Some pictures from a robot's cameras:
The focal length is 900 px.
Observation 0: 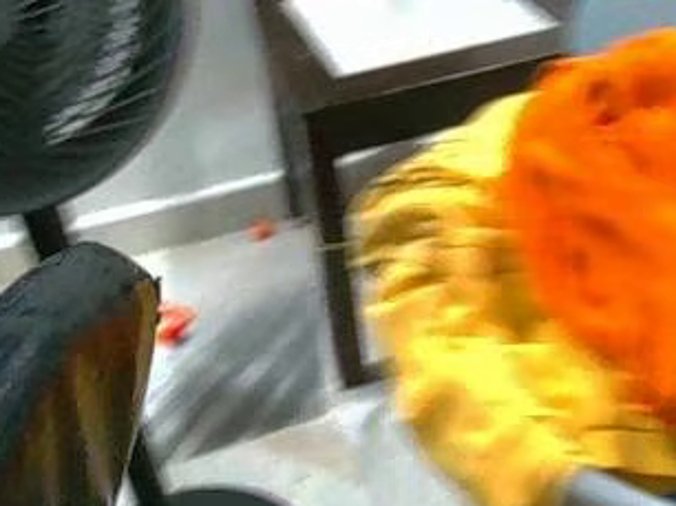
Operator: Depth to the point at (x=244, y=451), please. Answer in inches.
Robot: It's about 46.3 inches away.
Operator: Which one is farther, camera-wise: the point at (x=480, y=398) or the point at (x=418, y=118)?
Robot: The point at (x=418, y=118), it's more distant.
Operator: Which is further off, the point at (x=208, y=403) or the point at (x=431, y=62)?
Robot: My answer is the point at (x=208, y=403).
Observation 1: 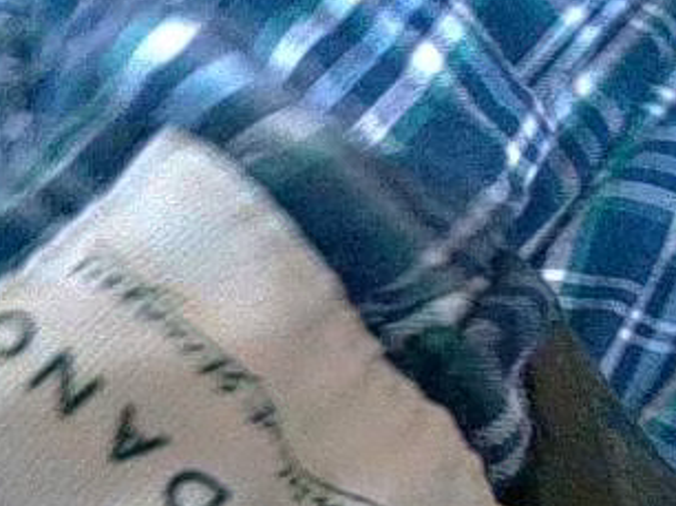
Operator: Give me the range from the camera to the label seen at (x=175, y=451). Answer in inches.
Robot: 2.4 inches or so.
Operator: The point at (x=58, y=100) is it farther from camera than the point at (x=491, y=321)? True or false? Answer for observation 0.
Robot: true
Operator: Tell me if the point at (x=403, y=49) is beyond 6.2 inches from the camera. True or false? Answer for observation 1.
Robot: false
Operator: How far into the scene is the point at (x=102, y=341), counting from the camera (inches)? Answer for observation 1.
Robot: 2.4 inches from the camera.
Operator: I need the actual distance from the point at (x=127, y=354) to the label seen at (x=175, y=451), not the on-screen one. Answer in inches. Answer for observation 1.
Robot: The distance is about 0.3 inches.
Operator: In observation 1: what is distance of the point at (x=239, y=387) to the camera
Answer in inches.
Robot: It's 2.4 inches away.
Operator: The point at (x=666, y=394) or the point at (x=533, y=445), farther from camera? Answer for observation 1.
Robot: the point at (x=666, y=394)
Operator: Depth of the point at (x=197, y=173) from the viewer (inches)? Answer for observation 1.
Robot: I'd say 2.6 inches.
